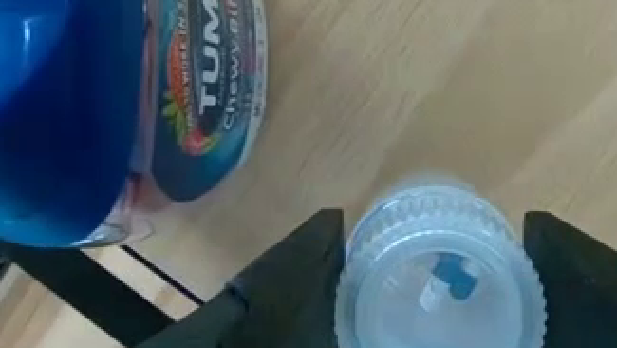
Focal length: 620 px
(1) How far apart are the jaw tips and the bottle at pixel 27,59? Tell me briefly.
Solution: Close to 7 cm.
